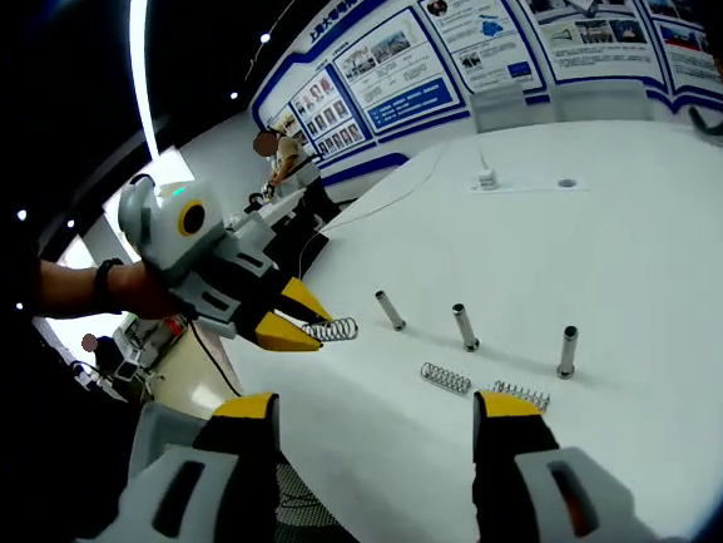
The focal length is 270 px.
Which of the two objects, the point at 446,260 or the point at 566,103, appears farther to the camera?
the point at 566,103

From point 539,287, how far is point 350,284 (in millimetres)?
316

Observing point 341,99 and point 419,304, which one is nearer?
point 419,304

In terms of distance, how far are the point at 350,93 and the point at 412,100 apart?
2.669 ft

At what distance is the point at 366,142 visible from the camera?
2907 mm

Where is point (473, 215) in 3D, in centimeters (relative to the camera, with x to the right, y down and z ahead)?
(20.4, -10.4, 44.8)

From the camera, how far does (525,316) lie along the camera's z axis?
234 mm

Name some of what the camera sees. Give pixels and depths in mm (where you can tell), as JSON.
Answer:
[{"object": "loose springs", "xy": [446, 379], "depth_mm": 228}, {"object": "spring", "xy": [336, 327]}]

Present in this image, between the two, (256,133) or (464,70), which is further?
(256,133)

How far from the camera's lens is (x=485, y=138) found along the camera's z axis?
846mm

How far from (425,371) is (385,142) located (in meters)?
2.943

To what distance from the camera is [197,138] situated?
11.685 ft

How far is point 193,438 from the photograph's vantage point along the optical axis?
0.208 meters

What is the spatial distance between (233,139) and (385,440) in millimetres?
5139

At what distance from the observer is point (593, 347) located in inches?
6.33

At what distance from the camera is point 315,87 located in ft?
8.849

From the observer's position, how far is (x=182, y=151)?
3.442 metres

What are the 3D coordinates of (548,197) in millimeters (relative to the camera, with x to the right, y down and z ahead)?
(325, -131, 365)
